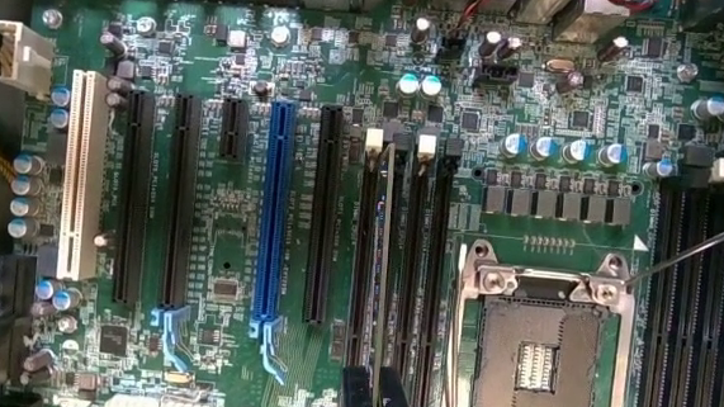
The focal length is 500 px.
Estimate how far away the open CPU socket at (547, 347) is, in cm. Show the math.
Physical span ≈ 6.4 cm
Endpoints: (478, 341), (628, 355)
Apparent span = √((628 - 478)² + (355 - 341)²) = 151 px
Distance = focal length · physical span / apparent span = 500 · 6.4 / 151 = 21.2 cm
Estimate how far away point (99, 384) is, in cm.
21.9
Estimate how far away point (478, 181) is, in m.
0.21
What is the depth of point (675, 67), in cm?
20.7
